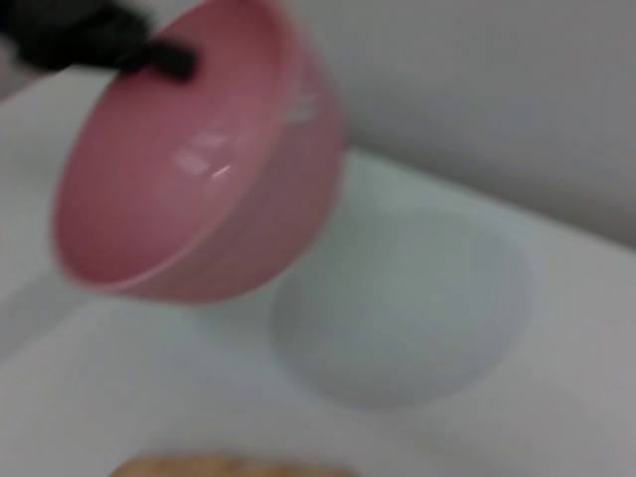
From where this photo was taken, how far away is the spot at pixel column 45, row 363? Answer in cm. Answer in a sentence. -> The distance between the lens and the spot at pixel column 45, row 363 is 38.8 cm.
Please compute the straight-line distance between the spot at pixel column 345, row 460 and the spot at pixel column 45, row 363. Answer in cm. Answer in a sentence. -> The straight-line distance between the spot at pixel column 345, row 460 and the spot at pixel column 45, row 363 is 21.2 cm.
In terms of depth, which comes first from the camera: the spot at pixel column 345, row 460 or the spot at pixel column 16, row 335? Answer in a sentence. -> Between the spot at pixel column 345, row 460 and the spot at pixel column 16, row 335, the lens is nearest to the spot at pixel column 345, row 460.
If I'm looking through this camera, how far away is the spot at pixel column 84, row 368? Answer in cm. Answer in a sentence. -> The camera depth at the spot at pixel column 84, row 368 is 37.7 cm.
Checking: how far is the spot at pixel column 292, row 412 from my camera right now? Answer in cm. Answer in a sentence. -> The camera sees the spot at pixel column 292, row 412 at a depth of 31.9 cm.
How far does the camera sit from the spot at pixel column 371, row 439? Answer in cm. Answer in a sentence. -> In this image, the depth of the spot at pixel column 371, row 439 is roughly 30.1 cm.
